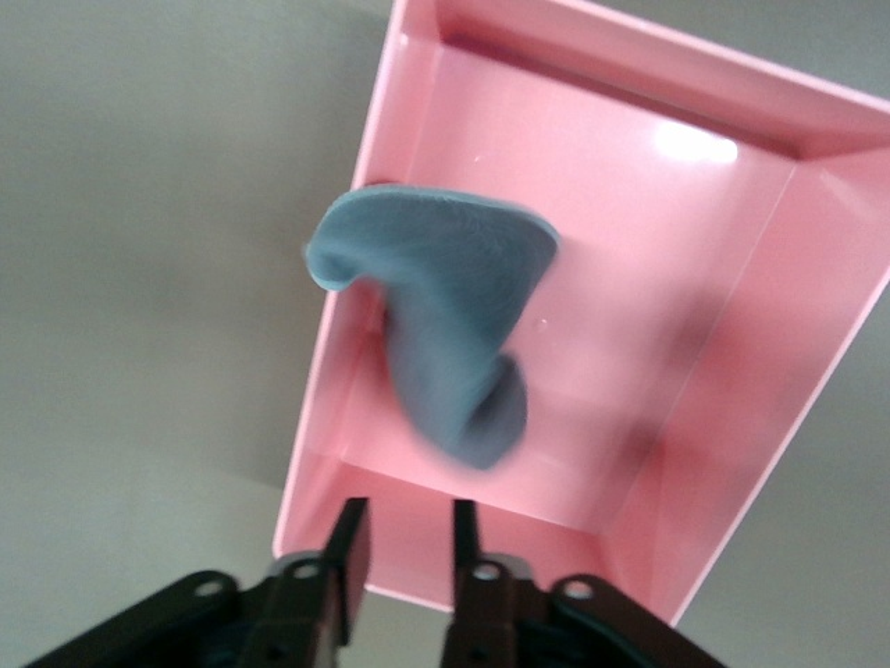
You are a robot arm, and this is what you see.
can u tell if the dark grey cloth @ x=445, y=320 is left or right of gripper right
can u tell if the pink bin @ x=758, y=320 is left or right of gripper right
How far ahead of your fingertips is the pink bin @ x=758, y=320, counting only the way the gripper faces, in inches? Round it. 6 inches
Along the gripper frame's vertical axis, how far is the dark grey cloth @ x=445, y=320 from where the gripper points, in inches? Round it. 2 inches up
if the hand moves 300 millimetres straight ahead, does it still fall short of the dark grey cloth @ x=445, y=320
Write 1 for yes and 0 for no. 0
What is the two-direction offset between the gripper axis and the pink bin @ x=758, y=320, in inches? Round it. 8 inches right and 2 inches up
